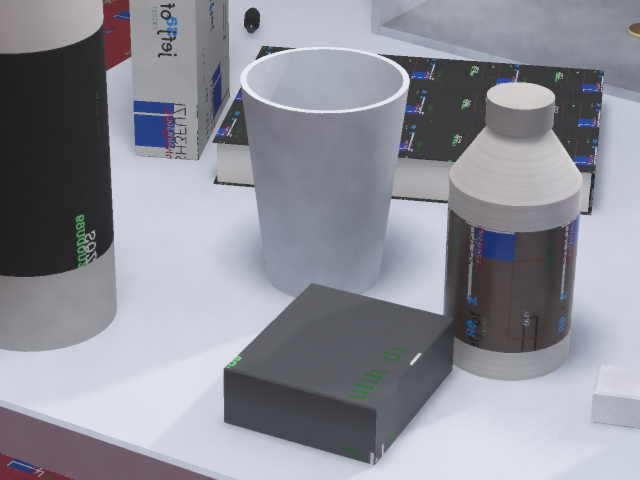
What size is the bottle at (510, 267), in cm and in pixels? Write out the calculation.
True size ≈ 13.7 cm
Edge pixels: (505, 380), (520, 82)
Size in the image = √((520 - 505)² + (380 - 82)²) = 298 px
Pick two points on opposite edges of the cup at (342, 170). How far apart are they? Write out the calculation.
True size ≈ 6.8 cm
Edge pixels: (253, 174), (395, 168)
Size in the image = √((395 - 253)² + (174 - 168)²) = 142 px
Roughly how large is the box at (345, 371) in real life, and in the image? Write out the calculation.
True size ≈ 8.6 cm
Edge pixels: (248, 344), (430, 396)
Size in the image = √((430 - 248)² + (396 - 344)²) = 189 px
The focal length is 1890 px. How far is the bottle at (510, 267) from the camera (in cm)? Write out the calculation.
Depth = focal length · true size / size in the image = 1890 · 13.7 / 298 = 86.9 cm
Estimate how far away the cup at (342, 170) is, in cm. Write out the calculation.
Depth = focal length · true size / size in the image = 1890 · 6.8 / 142 = 90.5 cm
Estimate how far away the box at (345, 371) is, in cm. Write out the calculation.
Depth = focal length · true size / size in the image = 1890 · 8.6 / 189 = 86.0 cm
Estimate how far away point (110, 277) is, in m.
0.90
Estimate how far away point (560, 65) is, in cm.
118.3
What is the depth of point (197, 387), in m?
0.86
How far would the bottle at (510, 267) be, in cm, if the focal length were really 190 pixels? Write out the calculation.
Depth = focal length · true size / size in the image = 190 · 13.7 / 298 = 8.7 cm
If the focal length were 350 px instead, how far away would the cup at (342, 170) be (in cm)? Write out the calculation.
Depth = focal length · true size / size in the image = 350 · 6.8 / 142 = 16.8 cm
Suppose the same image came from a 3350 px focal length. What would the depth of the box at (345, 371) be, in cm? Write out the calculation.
Depth = focal length · true size / size in the image = 3350 · 8.6 / 189 = 152.4 cm
